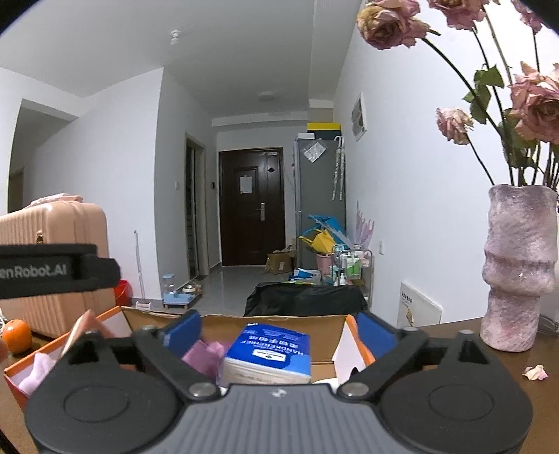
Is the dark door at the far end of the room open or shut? Shut
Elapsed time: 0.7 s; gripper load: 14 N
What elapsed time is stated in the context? The stated elapsed time is 0.7 s.
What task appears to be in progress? Handling items in a box
If I'm looking through this camera, how far away is the point at [402, 306]? 119.2 cm
Find the depth of the box at pixel [157, 317]. 32.6 cm
is the point at [150, 155] closer than 540 cm to the camera
Reply YES or NO. YES
What's the distance to the blue handkerchief pack at pixel [269, 352] from the camera position? 15.6 cm
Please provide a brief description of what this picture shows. A dark gripper is positioned in front of an open box of assorted items on a table, with a vase of pink flowers to the right and a white-walled room with a dark door in the background.
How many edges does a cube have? Twelve edges
